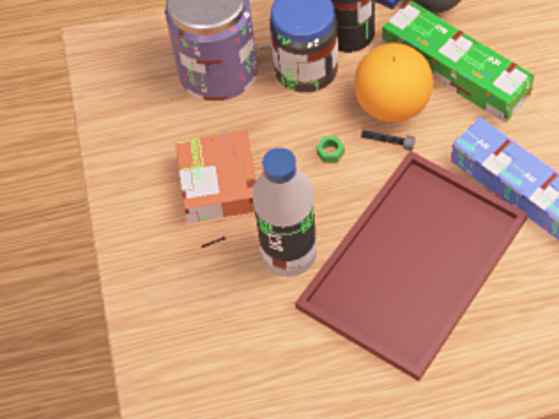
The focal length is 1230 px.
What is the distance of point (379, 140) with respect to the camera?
128.7 cm

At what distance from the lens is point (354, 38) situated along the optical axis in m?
1.336

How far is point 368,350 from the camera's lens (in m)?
1.172

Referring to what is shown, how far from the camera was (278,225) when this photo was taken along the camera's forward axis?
1.134 metres

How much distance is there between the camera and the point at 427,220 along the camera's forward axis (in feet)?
4.068

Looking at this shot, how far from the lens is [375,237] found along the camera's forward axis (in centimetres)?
123.4

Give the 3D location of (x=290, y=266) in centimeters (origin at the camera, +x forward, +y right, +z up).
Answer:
(120.1, 1.1, -5.5)

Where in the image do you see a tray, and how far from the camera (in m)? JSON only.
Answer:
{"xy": [413, 264], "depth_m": 1.216}

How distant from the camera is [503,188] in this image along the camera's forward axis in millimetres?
1233

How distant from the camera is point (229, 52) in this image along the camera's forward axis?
4.138ft

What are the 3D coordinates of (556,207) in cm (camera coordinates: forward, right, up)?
(120.1, 27.4, 0.1)

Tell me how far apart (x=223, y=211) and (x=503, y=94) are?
314 mm
